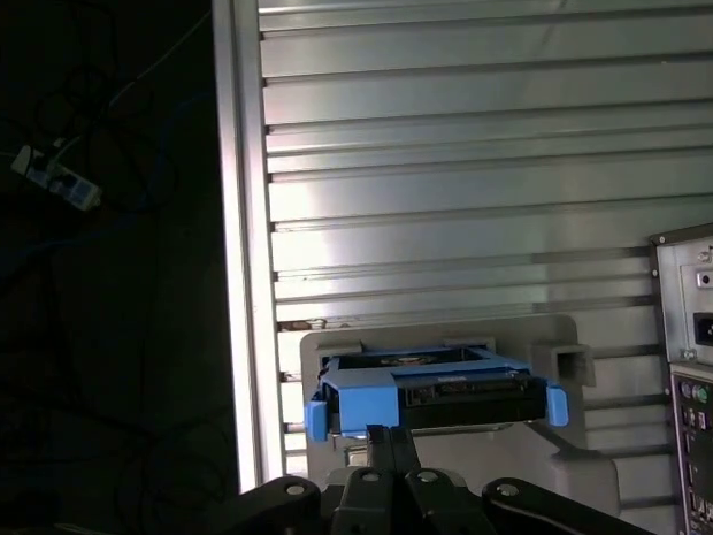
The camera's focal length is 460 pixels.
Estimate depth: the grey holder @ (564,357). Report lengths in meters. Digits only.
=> 0.335
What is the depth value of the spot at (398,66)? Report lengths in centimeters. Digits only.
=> 37.3
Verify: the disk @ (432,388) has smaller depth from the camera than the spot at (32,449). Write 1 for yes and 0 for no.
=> 1
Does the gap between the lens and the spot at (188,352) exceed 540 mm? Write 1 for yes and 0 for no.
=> 1
